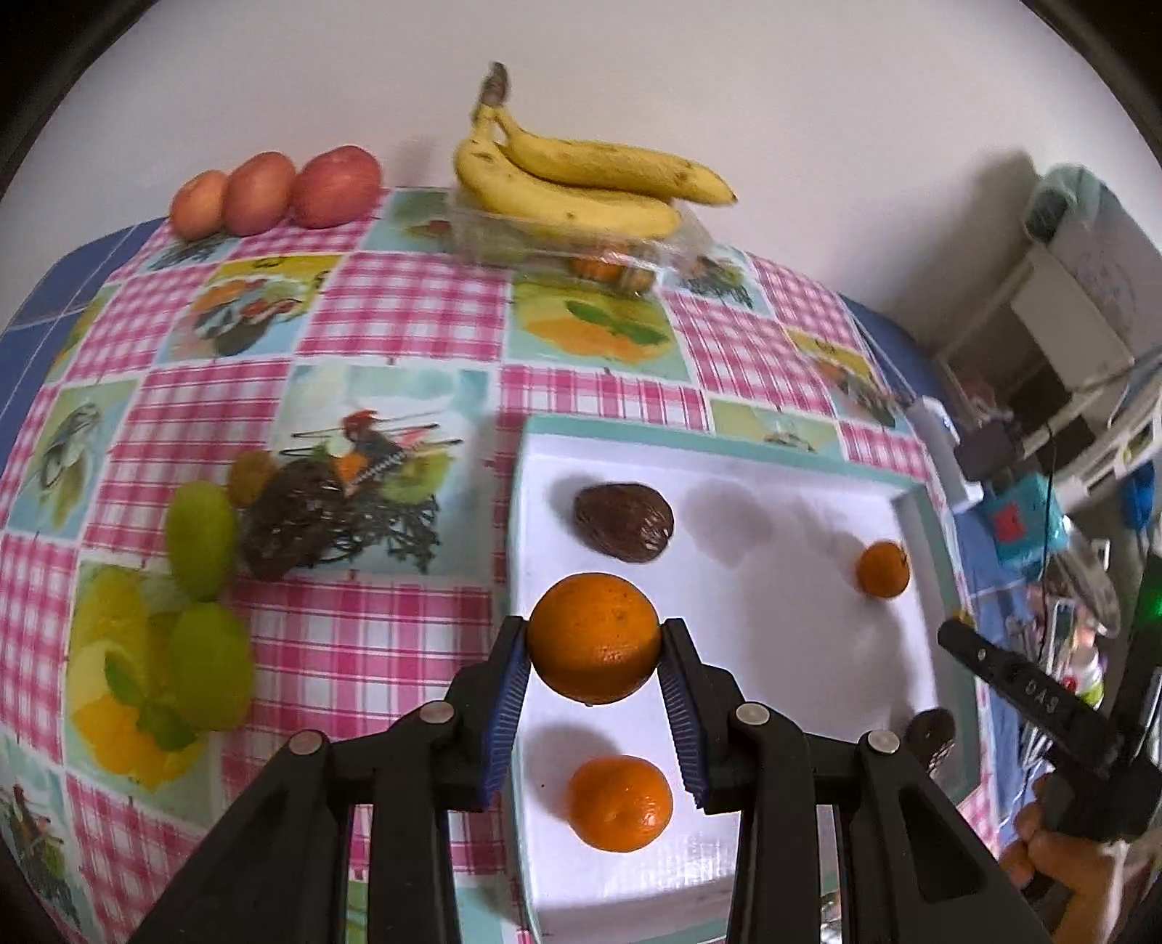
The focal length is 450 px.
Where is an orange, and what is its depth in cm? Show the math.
Position in the image: (595, 634)
Edges: (527, 639), (660, 639)
Apparent size = 660 - 527 = 133 px
Real size ≈ 3.1 cm
Distance = focal length × real size / apparent size = 450 × 3.1 / 133 = 10.5 cm
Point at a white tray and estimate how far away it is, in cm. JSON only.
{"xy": [772, 526], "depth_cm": 22.7}
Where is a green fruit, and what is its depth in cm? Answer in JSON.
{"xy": [208, 506], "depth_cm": 12.6}
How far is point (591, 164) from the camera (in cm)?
23.1
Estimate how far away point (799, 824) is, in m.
0.045
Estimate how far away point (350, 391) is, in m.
0.196
